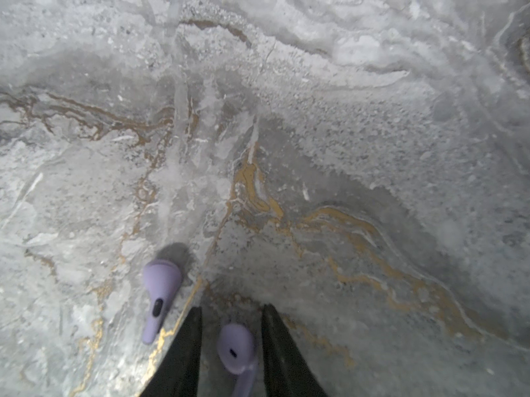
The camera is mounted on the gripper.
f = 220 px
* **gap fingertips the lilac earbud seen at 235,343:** 0.9 cm
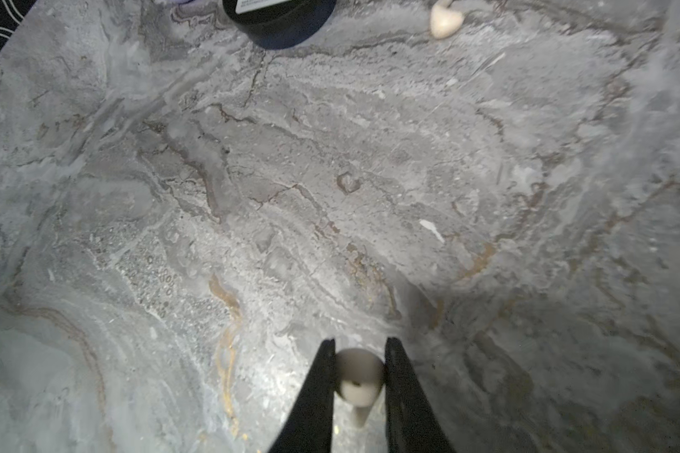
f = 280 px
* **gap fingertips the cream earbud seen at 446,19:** 16.8 cm
